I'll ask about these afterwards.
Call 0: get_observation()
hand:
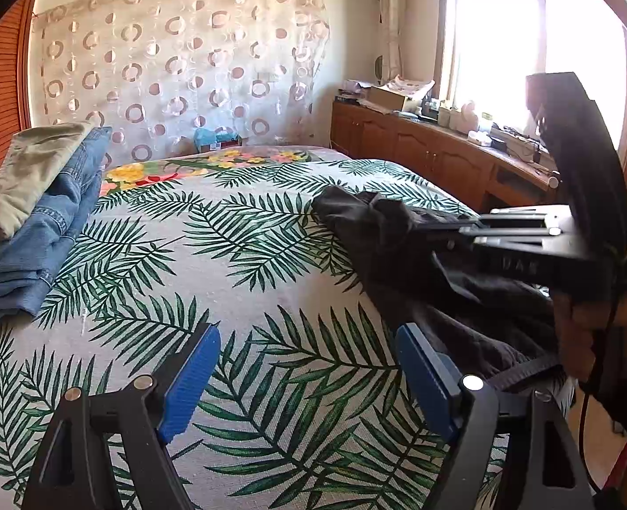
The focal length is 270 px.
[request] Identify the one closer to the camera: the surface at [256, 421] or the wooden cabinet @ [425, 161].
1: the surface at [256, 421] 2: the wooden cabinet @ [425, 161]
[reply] 1
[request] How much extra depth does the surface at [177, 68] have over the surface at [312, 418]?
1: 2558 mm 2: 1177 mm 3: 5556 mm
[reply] 2
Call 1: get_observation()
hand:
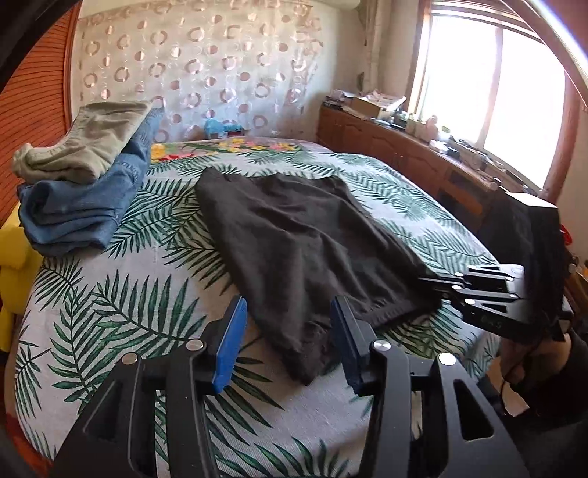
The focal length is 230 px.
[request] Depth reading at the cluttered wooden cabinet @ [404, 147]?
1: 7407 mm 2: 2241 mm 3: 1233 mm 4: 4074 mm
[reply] 3
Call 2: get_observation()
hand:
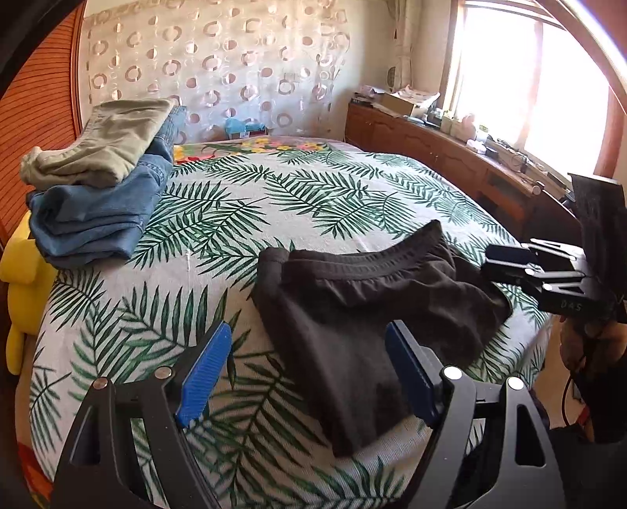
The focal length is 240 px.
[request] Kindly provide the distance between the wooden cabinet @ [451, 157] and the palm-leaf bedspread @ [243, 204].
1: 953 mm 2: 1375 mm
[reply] 2
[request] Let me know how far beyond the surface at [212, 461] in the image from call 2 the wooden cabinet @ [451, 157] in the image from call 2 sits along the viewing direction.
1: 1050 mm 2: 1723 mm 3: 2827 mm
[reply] 1
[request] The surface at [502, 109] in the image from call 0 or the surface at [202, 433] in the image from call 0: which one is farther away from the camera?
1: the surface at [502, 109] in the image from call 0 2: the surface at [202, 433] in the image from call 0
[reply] 1
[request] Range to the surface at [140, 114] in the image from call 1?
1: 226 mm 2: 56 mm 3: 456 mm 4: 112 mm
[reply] 1
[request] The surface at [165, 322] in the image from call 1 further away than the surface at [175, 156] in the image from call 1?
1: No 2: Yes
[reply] 1
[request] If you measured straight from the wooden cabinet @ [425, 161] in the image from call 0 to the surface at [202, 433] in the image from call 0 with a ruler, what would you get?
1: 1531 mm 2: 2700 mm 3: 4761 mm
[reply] 1
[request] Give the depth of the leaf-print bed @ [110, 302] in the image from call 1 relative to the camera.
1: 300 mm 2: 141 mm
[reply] 2
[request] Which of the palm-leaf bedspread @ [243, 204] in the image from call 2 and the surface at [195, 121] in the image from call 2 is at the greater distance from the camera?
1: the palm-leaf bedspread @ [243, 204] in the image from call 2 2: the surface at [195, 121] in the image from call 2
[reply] 2
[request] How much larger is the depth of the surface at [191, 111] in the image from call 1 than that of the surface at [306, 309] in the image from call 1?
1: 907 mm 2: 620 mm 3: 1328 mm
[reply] 3
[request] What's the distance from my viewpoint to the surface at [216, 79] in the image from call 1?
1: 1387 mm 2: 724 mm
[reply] 1
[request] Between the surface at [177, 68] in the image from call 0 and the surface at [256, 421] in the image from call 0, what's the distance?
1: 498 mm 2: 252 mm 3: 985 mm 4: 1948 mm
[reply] 4
